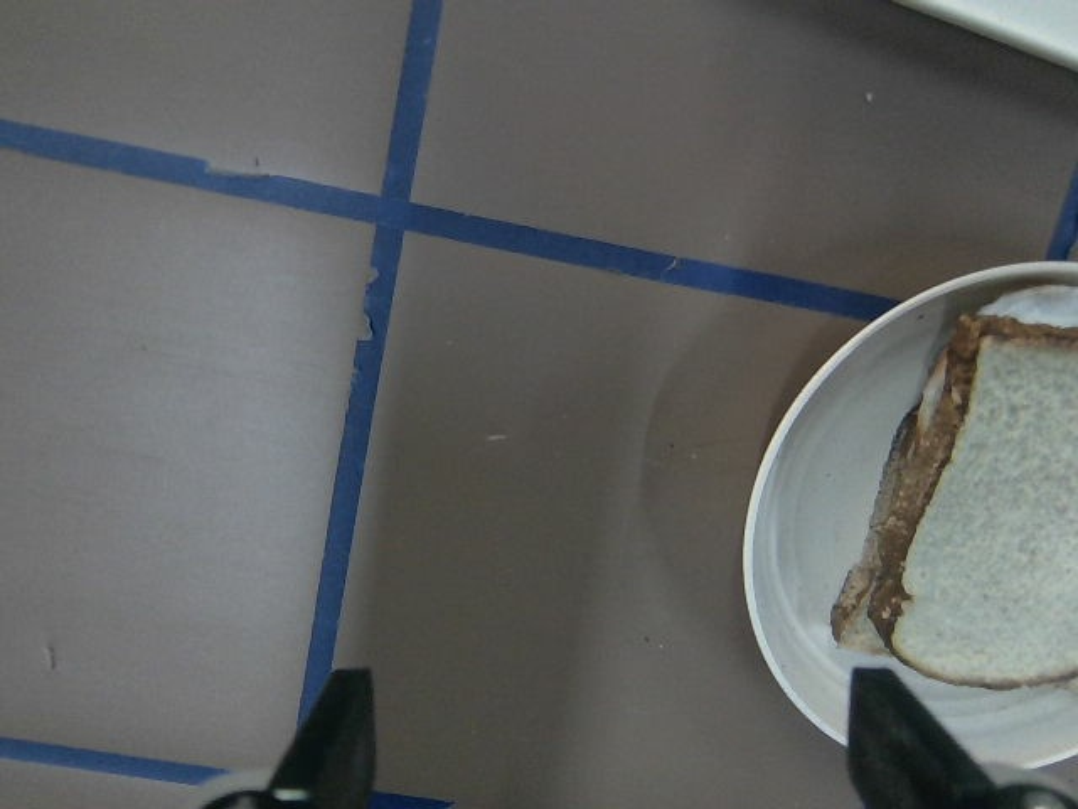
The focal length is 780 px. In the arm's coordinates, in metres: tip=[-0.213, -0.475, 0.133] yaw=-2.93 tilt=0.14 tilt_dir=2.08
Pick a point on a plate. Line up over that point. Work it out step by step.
Plate: at (792, 558)
Spot straight below the gripper: (560, 471)
Error right in the image ≈ 0.089 m
Error up in the image ≈ -0.035 m
Image right, in the arm's axes = (cos(yaw), sin(yaw)) = (cos(-2.93), sin(-2.93)) = (-0.978, -0.210)
Image up, in the arm's axes = (-sin(yaw), cos(yaw)) = (0.210, -0.978)
Move = error right × image right + error up × image up = 0.089 × (-0.978, -0.210) + (-0.035) × (0.210, -0.978) = (-0.094, 0.016) m
New position = tip + move = (-0.213, -0.475) + (-0.094, 0.016) = (-0.307, -0.459) m
Length of the move = √((-0.094)² + 0.016²) = 0.095 m
Lined up before the move (within 0.02 m)? 0.095 ≥ 0.02, so no
